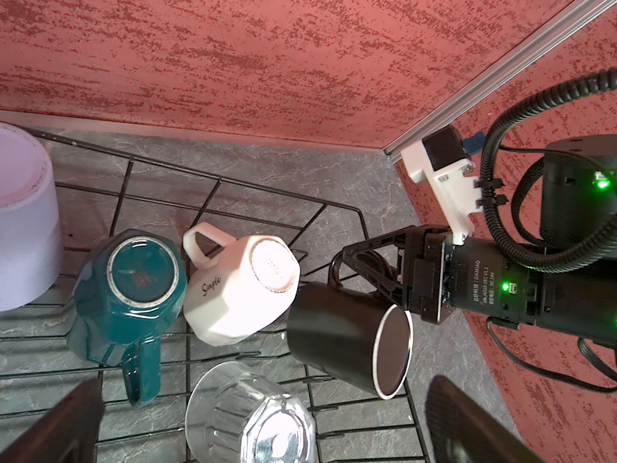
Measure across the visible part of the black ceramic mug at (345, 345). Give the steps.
Real span ~ 7.7 cm
Opposite edges: (331, 375), (371, 294)
Span in pixels = sqrt((371 - 331)**2 + (375 - 294)**2) = 90 px
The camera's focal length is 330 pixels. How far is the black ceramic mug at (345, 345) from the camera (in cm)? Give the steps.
Distance from the camera = focal length * real span / span in pixels = 330 * 7.7 / 90 = 28.2 cm
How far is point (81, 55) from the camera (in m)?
0.344
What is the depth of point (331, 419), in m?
0.408
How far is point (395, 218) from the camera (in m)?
0.684
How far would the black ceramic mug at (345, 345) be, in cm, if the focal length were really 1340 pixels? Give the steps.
Distance from the camera = focal length * real span / span in pixels = 1340 * 7.7 / 90 = 114.6 cm
